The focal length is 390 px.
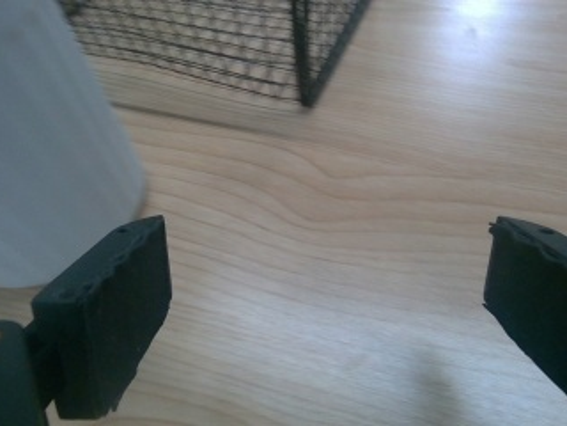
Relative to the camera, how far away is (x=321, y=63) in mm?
223

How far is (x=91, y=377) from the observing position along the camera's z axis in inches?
2.47

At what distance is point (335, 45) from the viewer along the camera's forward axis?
0.761ft

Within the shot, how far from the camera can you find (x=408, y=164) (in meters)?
0.17

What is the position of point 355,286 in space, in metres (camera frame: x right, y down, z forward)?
(0.026, 0.027, 0.141)

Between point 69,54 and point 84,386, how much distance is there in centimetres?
9.9

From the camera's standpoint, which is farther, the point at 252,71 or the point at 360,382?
the point at 252,71

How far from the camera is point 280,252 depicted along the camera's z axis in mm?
152

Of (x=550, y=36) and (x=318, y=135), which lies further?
(x=550, y=36)

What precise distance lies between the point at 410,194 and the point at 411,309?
52 mm

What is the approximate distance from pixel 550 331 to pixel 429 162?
0.364ft

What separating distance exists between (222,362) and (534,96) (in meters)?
0.19

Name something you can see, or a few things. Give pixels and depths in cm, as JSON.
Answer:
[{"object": "mug", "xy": [6, 141], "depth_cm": 10.4}]

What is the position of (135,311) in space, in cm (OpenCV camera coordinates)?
(-2.9, 1.9, 7.6)

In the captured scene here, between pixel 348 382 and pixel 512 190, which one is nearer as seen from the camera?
pixel 348 382

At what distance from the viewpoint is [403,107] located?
0.638 ft

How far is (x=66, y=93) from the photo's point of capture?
116 millimetres

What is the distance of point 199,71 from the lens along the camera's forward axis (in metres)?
0.23
